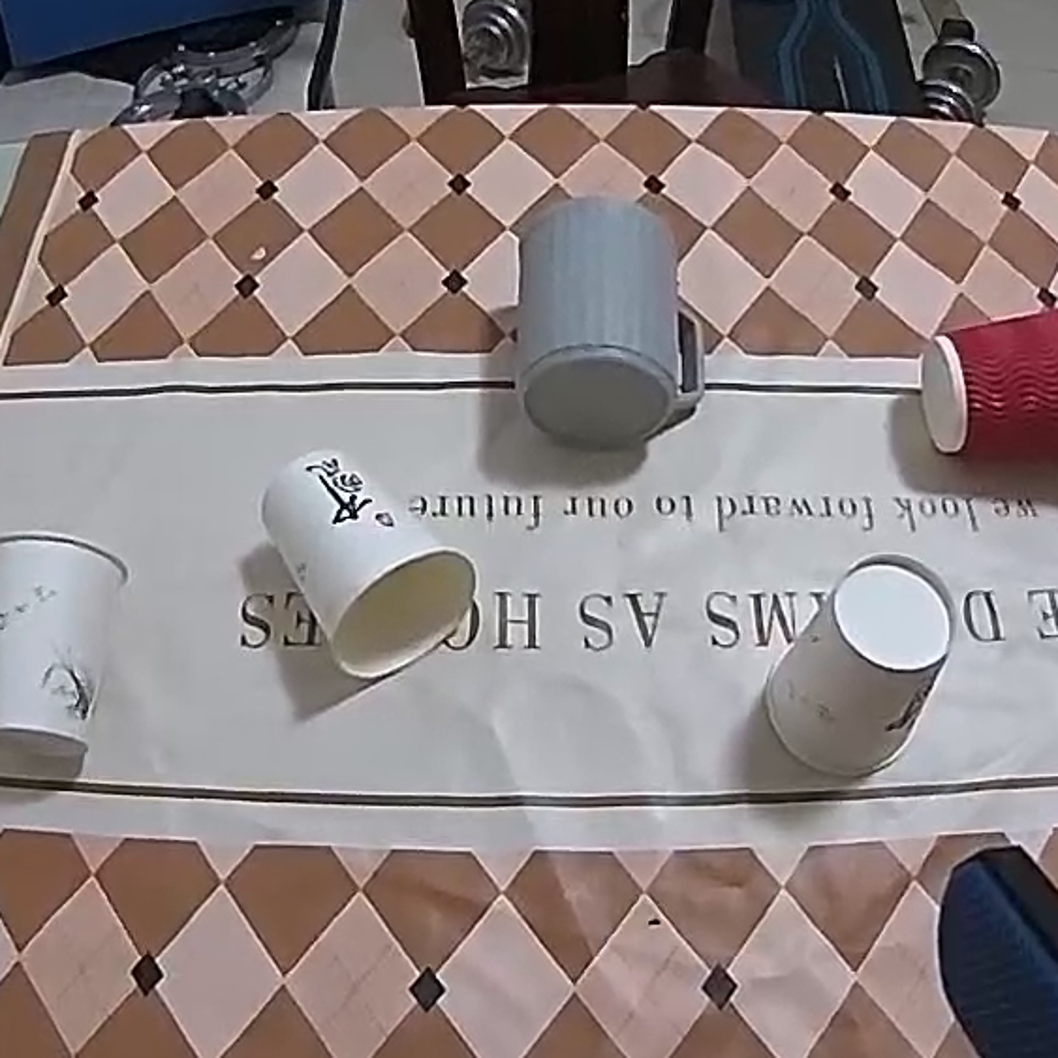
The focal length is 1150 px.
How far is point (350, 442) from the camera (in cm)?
62.6
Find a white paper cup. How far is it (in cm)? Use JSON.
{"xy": [42, 645], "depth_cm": 50.2}
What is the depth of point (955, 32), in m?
1.96
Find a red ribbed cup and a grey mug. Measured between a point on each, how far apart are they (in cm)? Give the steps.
Red ribbed cup: pixel (1038, 382), depth ≈ 55.1 cm
Grey mug: pixel (596, 348), depth ≈ 56.2 cm
Offset across the image ≈ 23.8 cm
Depth offset = 56.2 − 55.1 = 1.1 cm
Distance = √(offset across the image² + depth offset²) = √(23.8² + 1.1²) = 23.8 cm
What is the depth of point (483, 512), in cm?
59.8
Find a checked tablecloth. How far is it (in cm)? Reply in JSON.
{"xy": [639, 1049], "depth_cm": 45.1}
